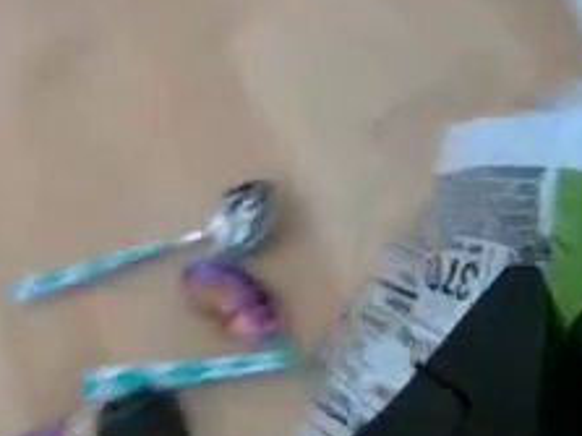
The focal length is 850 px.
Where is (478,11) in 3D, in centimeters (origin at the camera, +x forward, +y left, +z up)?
(43.5, -10.0, 11.0)

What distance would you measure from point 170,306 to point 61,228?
0.304 feet

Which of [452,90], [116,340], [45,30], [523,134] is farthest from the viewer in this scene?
[45,30]

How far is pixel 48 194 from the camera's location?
21.14 inches

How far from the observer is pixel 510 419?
0.07 metres

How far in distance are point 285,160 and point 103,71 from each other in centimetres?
14.4

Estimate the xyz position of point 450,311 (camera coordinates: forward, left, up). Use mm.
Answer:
(115, -22, -13)

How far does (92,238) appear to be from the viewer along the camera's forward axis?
0.52 meters

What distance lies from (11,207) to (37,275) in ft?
0.17

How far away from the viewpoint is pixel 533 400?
6.8 cm

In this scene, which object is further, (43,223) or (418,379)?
(43,223)

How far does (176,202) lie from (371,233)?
0.12 m

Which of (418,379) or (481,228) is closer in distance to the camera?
(418,379)

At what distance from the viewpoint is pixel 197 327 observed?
470mm

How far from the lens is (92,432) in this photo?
0.43 m

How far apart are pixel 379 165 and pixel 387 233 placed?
3.7 centimetres

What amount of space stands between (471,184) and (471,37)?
337 mm

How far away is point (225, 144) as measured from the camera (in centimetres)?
48.8

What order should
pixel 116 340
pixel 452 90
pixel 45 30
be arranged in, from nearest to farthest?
pixel 452 90 < pixel 116 340 < pixel 45 30

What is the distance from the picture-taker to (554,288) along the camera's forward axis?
0.303ft

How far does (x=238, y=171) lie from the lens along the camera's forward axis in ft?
1.57

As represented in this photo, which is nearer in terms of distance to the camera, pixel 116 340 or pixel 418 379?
pixel 418 379

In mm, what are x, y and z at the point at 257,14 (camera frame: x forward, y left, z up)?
(499, 18, 119)
